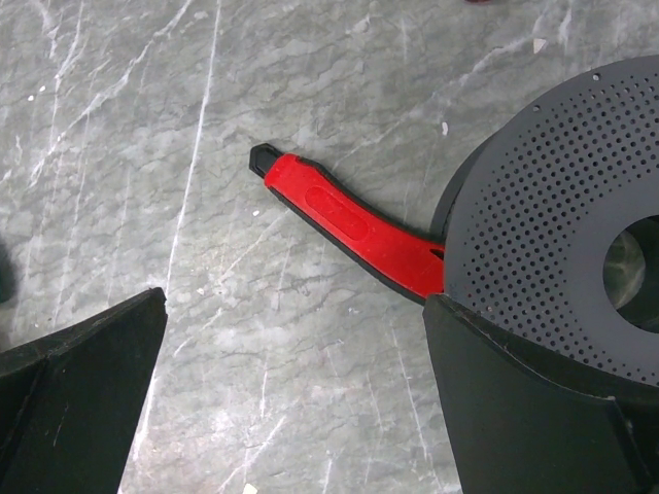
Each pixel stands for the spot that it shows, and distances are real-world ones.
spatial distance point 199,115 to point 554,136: 0.209 meters
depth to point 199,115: 0.290 meters
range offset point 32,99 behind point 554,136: 0.088 meters
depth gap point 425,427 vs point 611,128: 0.073 meters
